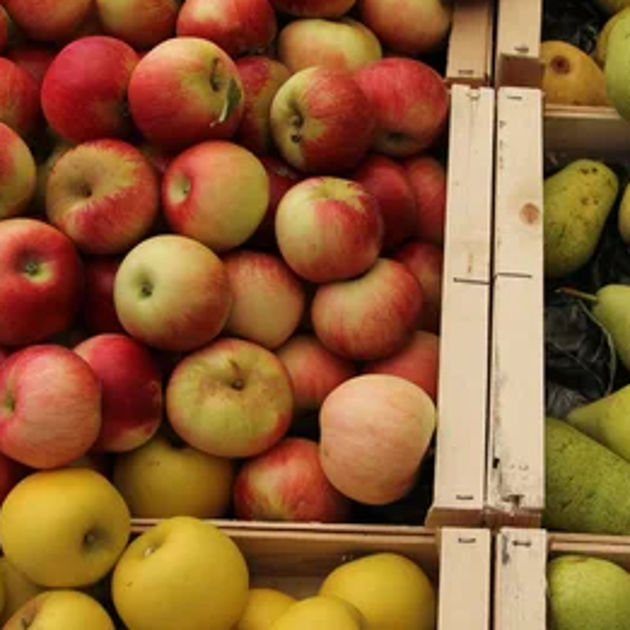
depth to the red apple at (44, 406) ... 0.99 m.
